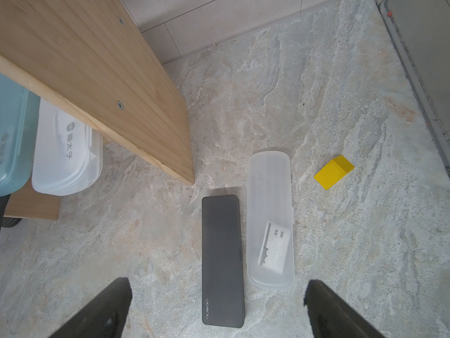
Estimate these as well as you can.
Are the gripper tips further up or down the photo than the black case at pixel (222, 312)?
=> up
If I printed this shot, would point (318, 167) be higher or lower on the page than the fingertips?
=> higher
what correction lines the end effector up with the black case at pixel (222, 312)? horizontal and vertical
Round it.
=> 1 centimetre right, 24 centimetres down
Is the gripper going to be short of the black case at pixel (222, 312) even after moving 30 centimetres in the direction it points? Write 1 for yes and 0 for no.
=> 0
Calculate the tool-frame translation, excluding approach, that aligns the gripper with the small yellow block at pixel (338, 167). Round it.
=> 19 centimetres right, 3 centimetres down
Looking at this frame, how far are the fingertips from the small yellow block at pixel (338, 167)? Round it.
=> 29 centimetres
